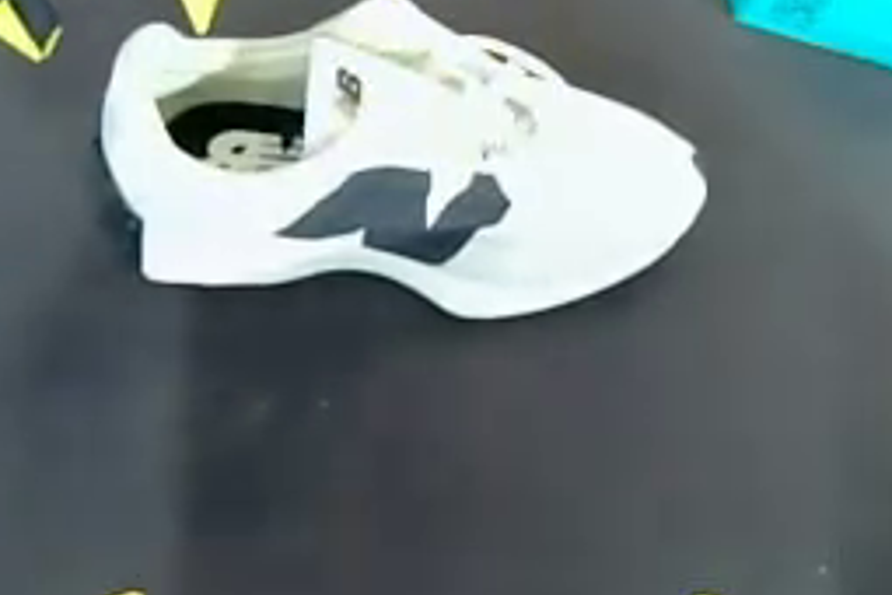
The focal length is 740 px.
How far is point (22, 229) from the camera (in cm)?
35.0
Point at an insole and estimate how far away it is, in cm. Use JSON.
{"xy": [225, 131], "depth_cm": 33.2}
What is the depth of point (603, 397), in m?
0.36
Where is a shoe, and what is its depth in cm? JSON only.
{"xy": [407, 148], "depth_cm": 28.2}
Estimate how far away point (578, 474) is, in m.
0.34
